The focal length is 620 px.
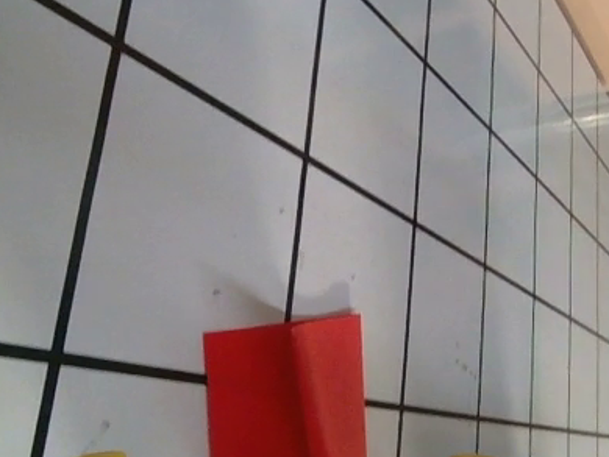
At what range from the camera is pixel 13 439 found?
0.157 meters

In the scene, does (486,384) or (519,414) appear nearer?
(486,384)

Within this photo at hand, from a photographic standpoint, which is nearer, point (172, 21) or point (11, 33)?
point (11, 33)

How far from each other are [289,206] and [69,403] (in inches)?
4.82

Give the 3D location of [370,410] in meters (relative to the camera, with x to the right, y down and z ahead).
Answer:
(0.032, 0.088, 0.294)

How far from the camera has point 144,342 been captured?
7.66 inches

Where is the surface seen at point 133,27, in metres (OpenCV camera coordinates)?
(-0.056, -0.066, 0.203)

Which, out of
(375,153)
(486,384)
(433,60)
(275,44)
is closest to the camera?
(275,44)

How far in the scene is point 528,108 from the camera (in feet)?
1.703

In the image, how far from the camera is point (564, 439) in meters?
0.529

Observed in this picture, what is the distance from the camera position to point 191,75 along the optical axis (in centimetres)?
22.2

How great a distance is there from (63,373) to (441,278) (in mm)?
245

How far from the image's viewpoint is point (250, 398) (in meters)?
0.223

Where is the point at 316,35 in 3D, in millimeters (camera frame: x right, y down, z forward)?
(5, -88, 286)

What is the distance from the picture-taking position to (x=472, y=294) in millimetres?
401

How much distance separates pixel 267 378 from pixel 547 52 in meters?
0.471

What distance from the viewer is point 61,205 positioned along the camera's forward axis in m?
0.176

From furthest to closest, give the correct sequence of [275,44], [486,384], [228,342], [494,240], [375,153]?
[494,240] > [486,384] > [375,153] > [275,44] > [228,342]

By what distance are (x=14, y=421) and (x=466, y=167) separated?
32.2cm

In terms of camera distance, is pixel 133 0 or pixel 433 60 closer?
pixel 133 0

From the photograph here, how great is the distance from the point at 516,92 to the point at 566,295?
0.194m

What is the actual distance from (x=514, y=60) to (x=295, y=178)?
31.0 cm

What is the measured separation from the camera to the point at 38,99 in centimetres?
17.4
